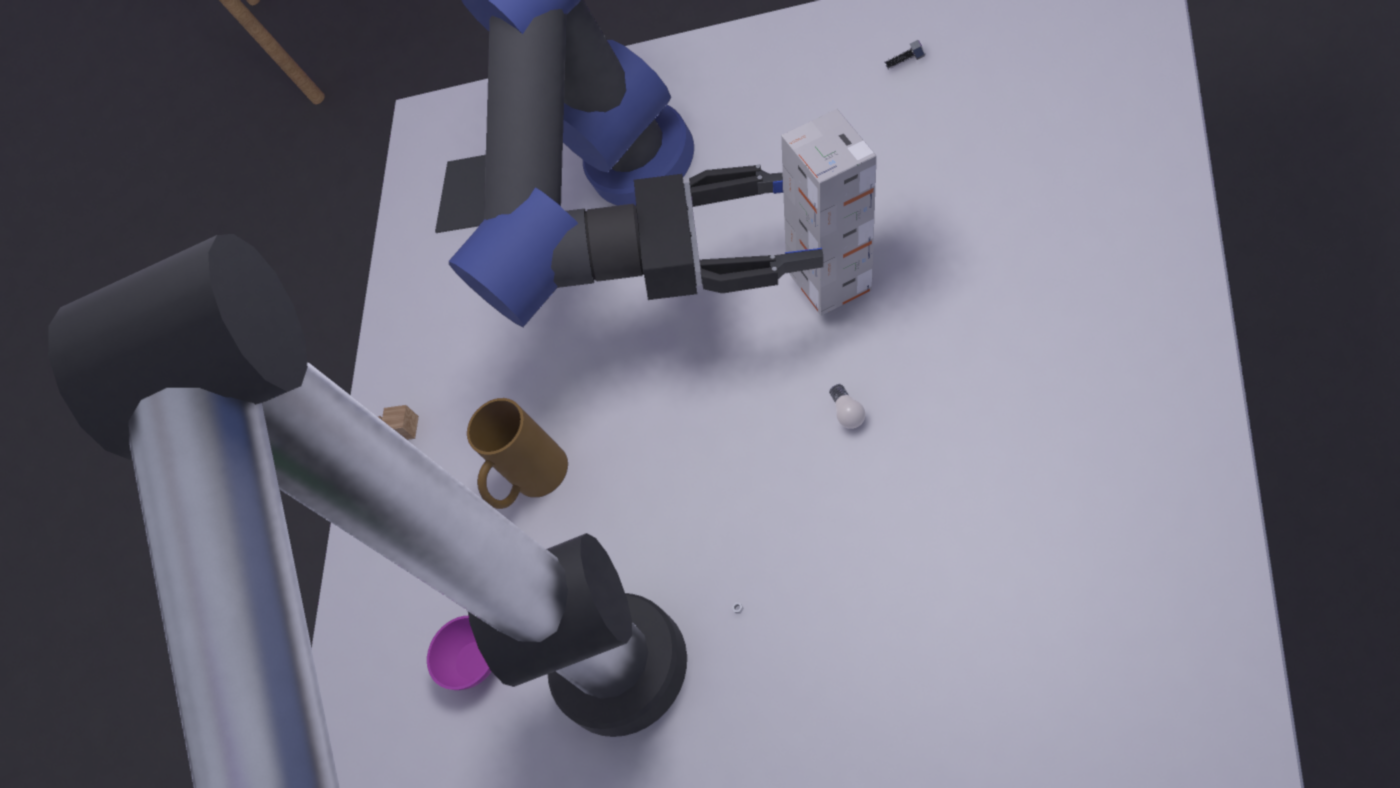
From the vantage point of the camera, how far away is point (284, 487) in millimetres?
1123

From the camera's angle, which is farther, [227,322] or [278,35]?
[278,35]

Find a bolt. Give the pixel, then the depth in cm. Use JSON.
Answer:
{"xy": [906, 55], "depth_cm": 184.4}

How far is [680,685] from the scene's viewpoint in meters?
1.584

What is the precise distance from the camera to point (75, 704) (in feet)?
8.813

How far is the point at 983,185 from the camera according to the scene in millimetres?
1739

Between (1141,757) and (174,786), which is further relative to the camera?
(174,786)

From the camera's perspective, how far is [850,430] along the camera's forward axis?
5.438ft

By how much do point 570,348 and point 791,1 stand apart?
122.4 cm

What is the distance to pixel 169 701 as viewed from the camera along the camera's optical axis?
8.588 feet

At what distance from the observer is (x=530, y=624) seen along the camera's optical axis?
140.4 cm

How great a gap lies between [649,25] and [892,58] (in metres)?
1.170

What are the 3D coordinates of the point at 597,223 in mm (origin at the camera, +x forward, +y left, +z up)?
(1615, 102, 170)

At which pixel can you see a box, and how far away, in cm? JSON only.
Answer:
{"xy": [830, 208], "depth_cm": 157.2}

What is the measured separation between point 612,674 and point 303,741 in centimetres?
60.6

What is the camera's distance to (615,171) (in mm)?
1894

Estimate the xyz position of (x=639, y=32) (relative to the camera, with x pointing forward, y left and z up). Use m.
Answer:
(2.939, 0.110, 0.657)

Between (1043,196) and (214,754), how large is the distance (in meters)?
1.084

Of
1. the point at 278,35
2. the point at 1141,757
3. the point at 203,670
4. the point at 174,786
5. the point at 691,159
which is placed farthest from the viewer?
the point at 278,35
